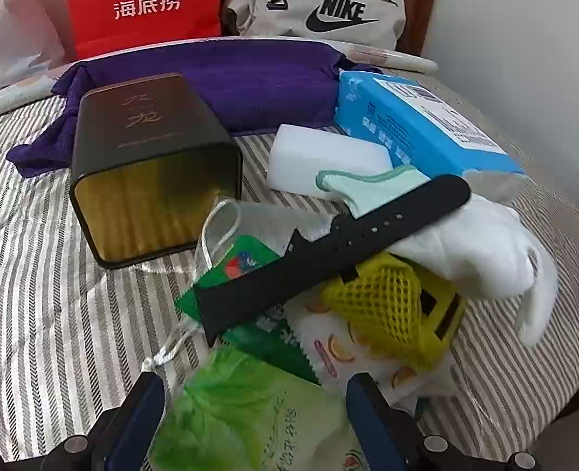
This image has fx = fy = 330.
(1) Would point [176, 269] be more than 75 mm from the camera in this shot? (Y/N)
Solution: Y.
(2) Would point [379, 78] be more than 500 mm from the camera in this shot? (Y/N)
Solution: N.
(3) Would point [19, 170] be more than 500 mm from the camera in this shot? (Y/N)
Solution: N.
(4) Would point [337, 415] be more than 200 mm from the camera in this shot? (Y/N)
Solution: N.
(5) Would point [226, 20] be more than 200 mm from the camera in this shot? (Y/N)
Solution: Y.
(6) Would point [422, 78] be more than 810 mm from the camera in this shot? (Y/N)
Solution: N.
